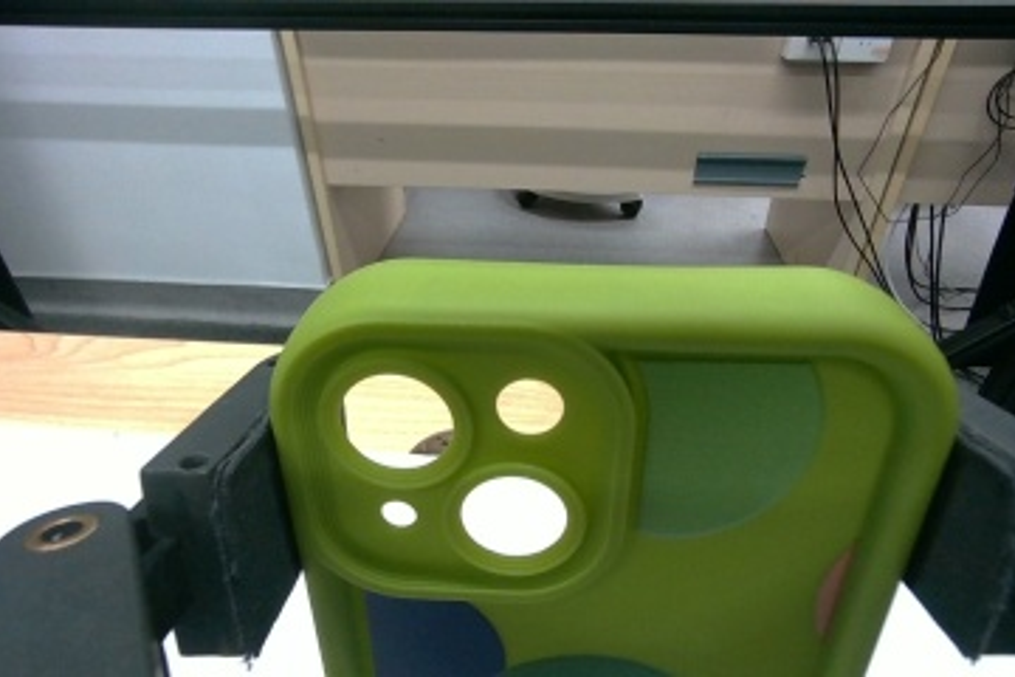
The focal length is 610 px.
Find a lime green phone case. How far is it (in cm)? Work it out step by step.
Pixel: (734, 461)
Endpoints: (283, 468), (937, 468)
Span in the image = 937 − 283 = 654 px
Physical span ≈ 8.5 cm
Depth = focal length × physical span ÷ span in the image = 610 × 8.5 ÷ 654 = 7.9 cm
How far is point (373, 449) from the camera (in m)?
0.266
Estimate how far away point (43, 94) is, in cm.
122.3
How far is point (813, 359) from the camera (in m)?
0.074
